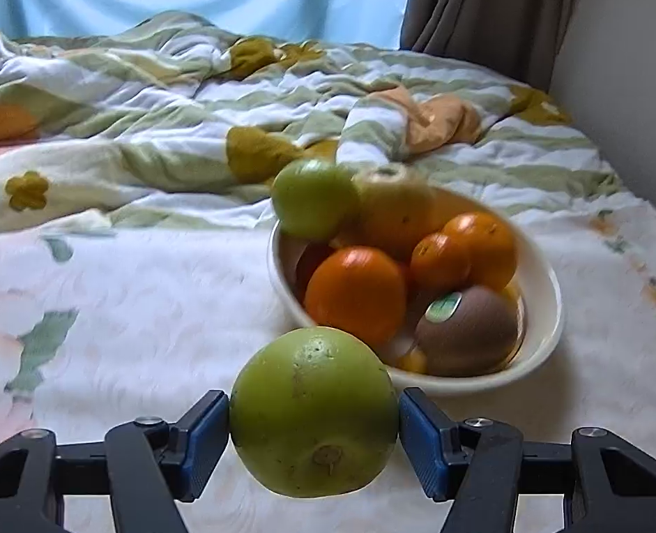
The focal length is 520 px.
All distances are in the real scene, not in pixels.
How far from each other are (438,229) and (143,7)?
1313 millimetres

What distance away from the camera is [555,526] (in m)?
0.232

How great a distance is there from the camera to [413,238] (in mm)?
330

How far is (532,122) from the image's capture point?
1.030m

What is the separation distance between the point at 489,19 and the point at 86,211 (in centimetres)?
120.8

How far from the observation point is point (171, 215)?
663 millimetres

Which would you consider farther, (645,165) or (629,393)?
(645,165)

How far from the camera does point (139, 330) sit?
29.7cm

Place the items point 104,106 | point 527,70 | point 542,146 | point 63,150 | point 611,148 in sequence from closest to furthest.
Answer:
point 63,150 < point 104,106 < point 542,146 < point 611,148 < point 527,70

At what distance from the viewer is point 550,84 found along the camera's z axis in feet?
4.421

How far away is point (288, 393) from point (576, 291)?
1.065ft

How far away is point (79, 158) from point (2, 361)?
0.480 m

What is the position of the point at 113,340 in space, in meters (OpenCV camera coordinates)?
(-0.127, 0.043, 0.288)

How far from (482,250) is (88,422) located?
25.5cm

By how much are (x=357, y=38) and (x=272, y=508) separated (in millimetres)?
1491

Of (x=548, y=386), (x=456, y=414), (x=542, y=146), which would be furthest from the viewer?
(x=542, y=146)

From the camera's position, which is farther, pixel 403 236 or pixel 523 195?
pixel 523 195

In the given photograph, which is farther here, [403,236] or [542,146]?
[542,146]

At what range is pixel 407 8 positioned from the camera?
52.89 inches

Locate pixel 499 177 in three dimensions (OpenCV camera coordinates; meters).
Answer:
(0.296, -0.154, 0.858)

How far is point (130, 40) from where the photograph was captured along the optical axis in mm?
1048

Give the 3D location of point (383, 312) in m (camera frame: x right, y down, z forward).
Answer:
(0.030, 0.025, 0.280)

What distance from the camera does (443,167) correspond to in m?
0.865
